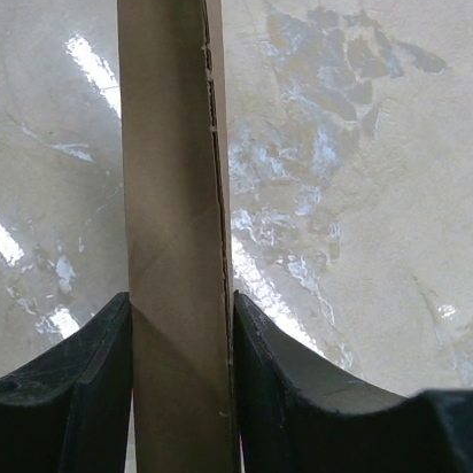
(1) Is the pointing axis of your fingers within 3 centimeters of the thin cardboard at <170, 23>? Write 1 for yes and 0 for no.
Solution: 0
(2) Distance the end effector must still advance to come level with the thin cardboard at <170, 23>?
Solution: Around 0.054 meters
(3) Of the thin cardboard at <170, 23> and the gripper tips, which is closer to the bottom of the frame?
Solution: The gripper tips
